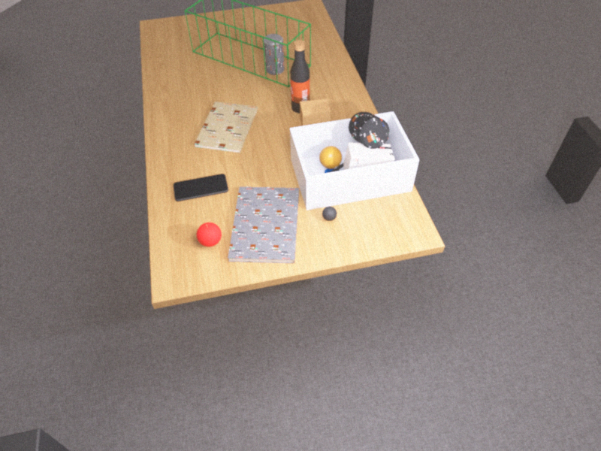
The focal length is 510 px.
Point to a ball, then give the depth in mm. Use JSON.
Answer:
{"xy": [329, 213], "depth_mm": 1310}

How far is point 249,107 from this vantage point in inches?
64.20

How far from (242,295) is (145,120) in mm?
906

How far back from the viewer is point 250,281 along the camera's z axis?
122.5 cm

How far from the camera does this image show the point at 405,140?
1361 mm

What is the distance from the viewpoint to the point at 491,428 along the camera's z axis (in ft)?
6.04

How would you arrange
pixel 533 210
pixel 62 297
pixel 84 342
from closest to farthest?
pixel 84 342 < pixel 62 297 < pixel 533 210

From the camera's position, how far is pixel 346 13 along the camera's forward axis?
258.4 cm

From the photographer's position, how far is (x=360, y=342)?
6.757 feet

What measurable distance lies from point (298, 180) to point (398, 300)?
0.99m

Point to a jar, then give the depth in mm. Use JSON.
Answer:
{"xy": [369, 130], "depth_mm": 1321}

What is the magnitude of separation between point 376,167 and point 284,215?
10.59 inches

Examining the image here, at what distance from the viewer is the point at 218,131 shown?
5.115 ft

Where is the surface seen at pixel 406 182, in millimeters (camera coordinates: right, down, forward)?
(286, -117, 1369)

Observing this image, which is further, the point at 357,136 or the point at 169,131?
the point at 169,131

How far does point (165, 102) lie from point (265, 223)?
0.64 meters

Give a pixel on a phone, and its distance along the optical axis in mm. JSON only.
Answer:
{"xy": [200, 187], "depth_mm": 1412}

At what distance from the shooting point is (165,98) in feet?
5.51

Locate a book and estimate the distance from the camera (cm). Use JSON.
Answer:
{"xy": [264, 225], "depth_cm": 131.3}

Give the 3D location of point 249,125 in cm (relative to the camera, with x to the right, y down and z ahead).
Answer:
(-16.0, -31.3, 157.5)
